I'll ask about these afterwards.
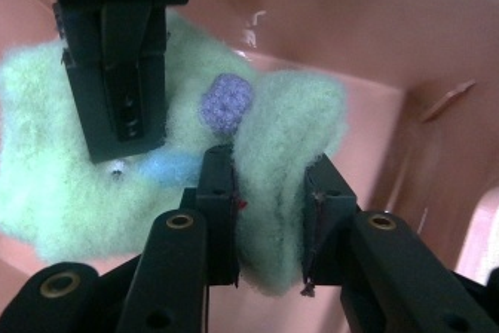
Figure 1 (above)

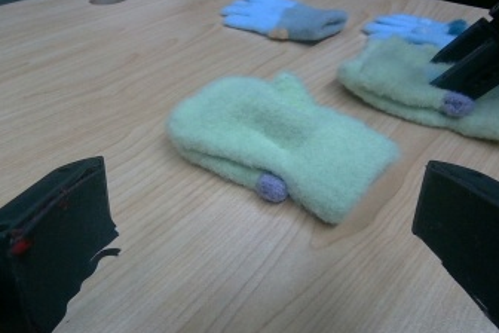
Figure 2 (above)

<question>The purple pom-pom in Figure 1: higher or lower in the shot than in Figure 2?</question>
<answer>Higher.</answer>
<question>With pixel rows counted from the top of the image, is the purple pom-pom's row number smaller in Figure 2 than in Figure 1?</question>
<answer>No.</answer>
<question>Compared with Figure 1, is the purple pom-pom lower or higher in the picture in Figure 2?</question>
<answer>Lower.</answer>
